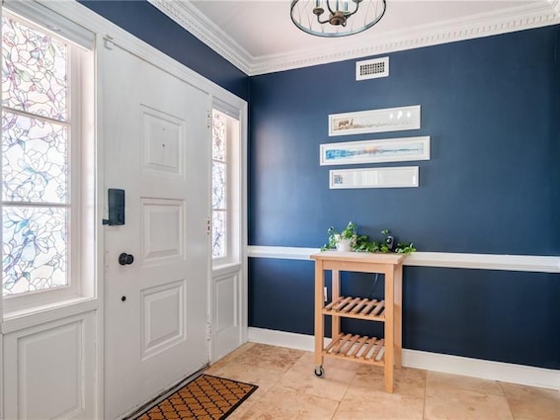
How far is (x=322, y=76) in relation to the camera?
309 cm

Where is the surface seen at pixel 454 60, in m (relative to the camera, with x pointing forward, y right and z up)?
(2.68, 1.32, 1.13)

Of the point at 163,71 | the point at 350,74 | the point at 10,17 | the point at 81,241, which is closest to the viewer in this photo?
the point at 10,17

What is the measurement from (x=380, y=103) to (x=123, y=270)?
2262mm

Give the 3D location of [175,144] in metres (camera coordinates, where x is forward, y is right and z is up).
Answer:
(2.43, -0.71, 0.44)

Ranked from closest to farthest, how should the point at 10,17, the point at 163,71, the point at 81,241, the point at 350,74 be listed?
the point at 10,17 < the point at 81,241 < the point at 163,71 < the point at 350,74

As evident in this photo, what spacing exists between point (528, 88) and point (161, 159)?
259 cm

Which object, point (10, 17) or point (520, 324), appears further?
point (520, 324)

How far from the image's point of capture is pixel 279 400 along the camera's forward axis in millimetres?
2268

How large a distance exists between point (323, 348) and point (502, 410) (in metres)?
1.17

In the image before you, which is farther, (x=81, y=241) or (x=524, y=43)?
(x=524, y=43)

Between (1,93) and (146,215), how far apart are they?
96 centimetres

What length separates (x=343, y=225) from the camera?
3.01 meters

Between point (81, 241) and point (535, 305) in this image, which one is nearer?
point (81, 241)

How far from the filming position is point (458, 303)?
2.66 meters

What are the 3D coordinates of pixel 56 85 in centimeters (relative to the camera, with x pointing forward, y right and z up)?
(179, -112, 62)

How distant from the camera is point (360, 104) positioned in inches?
116

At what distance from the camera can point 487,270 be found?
2.58 m

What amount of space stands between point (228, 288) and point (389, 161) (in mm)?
1707

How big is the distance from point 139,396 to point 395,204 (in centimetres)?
223

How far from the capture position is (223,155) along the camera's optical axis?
317 cm

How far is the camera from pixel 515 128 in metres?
2.53

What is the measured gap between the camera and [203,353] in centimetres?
272
